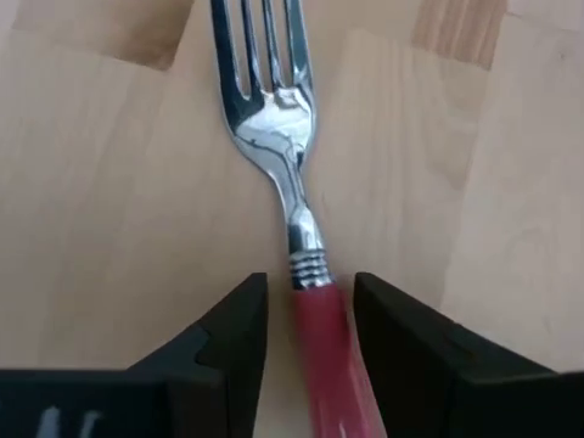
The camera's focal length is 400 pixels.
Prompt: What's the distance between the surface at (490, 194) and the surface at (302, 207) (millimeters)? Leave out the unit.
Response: 57

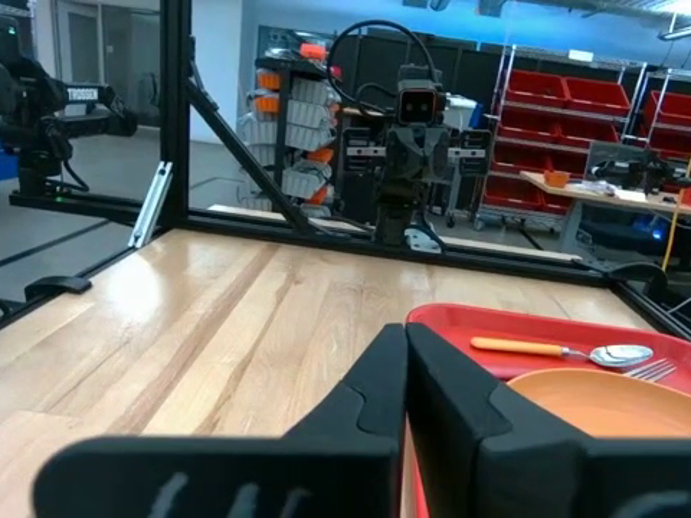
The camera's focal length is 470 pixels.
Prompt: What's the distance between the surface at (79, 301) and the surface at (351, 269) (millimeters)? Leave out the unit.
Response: 342

